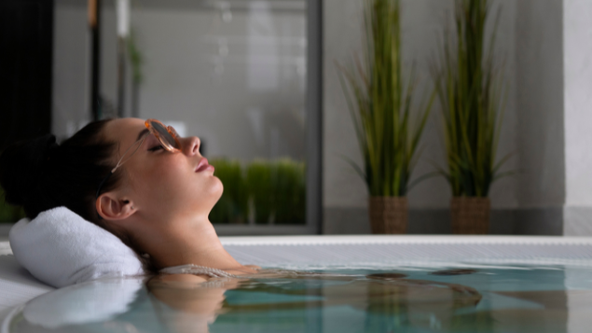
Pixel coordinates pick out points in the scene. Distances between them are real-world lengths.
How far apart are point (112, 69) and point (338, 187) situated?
1.65m

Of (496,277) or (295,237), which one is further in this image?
(295,237)

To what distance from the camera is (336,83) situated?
384 centimetres

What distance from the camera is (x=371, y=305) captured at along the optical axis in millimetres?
862

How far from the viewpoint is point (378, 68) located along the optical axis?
11.1ft

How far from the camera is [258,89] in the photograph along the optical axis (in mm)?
4012

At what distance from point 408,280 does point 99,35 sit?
366cm

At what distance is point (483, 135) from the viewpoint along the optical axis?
131 inches

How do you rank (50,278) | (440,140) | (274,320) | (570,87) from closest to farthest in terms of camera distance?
(274,320) < (50,278) < (570,87) < (440,140)

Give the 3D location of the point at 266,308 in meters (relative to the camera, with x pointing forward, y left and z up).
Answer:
(0.83, 0.04, -0.18)

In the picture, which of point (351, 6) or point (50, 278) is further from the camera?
point (351, 6)

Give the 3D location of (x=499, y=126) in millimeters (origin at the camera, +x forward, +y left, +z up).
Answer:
(3495, -1082, 214)

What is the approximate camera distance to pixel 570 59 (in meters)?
3.16

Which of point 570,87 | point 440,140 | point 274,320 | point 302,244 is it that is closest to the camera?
point 274,320

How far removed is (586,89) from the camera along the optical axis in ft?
10.3

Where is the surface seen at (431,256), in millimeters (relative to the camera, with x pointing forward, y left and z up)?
(2038, -419, -277)

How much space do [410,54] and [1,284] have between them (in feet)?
10.1

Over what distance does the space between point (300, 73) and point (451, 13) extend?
3.13 ft

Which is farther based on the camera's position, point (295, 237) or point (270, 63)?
point (270, 63)

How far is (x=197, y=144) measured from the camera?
1387mm

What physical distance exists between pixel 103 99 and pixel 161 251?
3.07 metres

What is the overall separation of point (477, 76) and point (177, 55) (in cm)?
177

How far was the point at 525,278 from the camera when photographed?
1.44 m
